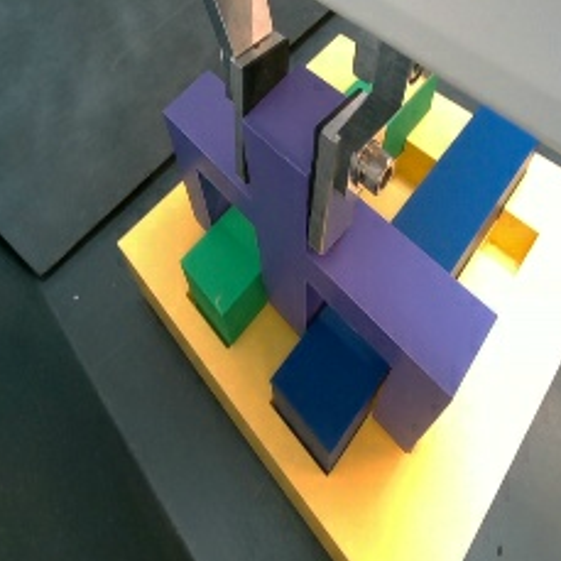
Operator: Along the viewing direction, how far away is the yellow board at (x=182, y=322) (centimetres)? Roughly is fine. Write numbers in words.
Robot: twenty-two centimetres
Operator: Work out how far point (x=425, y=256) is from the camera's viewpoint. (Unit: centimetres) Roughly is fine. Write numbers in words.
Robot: fifteen centimetres
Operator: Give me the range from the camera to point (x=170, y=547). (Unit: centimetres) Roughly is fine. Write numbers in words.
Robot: twenty-one centimetres
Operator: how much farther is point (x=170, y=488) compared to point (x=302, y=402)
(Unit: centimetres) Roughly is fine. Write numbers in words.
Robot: seven centimetres
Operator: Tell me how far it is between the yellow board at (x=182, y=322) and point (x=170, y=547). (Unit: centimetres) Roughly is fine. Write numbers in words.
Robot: nine centimetres
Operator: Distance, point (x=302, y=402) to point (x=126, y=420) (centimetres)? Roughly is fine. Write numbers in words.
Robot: fifteen centimetres
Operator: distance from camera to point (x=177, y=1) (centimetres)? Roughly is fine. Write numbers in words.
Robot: thirty-four centimetres
